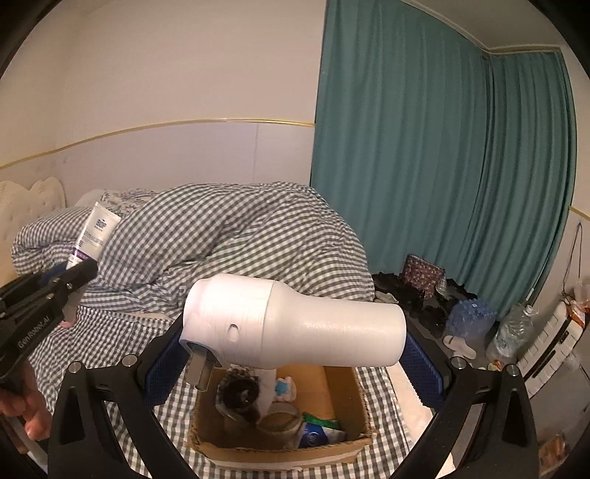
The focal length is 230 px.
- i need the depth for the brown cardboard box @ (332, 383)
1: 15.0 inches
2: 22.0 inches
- 1
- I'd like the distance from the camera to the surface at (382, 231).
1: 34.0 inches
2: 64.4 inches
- 2
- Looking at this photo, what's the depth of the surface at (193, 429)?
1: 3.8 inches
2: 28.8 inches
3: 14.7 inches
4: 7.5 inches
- 4
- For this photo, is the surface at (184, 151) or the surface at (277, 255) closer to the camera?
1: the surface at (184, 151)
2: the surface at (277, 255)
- 2
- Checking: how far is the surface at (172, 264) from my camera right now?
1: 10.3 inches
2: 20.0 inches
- 2
